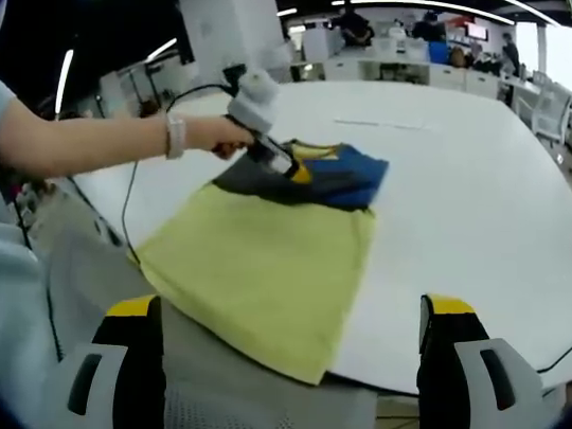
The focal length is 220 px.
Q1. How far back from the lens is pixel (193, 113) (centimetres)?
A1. Around 113.3 cm.

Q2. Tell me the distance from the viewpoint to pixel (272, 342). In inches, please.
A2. It's about 8.3 in away.

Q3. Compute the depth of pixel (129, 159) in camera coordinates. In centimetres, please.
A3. The depth is 22.7 cm.

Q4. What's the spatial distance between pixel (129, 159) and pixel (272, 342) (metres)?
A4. Just about 0.273 m.

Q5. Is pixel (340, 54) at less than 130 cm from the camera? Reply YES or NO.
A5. NO.

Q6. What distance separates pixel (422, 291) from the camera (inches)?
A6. The camera is 8.3 in from pixel (422, 291).

